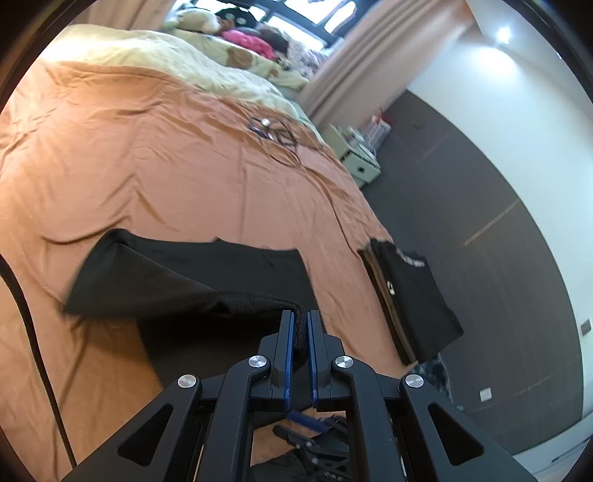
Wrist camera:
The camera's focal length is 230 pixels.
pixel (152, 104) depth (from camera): 0.463m
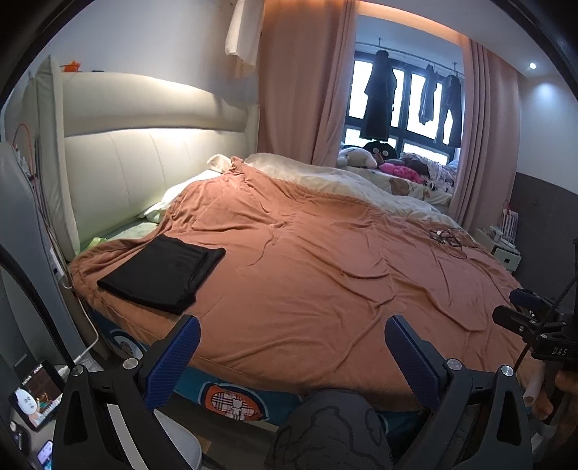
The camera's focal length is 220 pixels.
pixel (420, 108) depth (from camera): 1.648m
